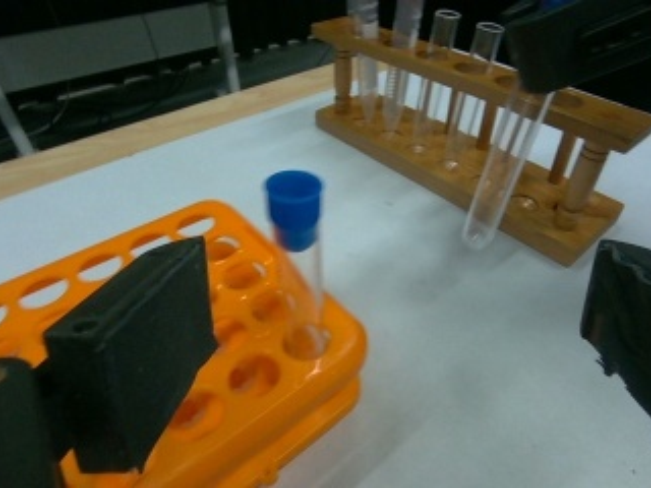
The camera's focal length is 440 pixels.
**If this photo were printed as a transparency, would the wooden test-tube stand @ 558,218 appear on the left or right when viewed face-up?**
right

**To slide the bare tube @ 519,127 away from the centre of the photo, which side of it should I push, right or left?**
left

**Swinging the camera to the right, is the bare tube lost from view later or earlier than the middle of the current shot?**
later

